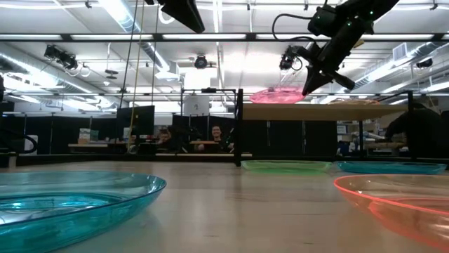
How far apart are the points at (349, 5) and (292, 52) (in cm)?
15.8
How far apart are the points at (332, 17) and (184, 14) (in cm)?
38.2
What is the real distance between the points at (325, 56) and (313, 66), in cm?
3.5
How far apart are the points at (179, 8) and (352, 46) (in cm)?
41.9
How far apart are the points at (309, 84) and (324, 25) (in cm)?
15.3
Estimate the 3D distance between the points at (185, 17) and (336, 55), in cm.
37.3
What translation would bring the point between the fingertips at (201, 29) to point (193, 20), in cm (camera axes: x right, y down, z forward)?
-1.3, -0.6, -2.7
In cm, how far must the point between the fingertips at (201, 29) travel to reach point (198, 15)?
3.1
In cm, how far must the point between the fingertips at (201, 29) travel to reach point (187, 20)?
3.7
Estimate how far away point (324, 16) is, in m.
0.59
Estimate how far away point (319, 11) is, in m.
0.60
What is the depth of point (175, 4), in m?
0.41
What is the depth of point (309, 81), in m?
0.60
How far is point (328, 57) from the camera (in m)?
0.57
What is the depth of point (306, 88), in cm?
61.0
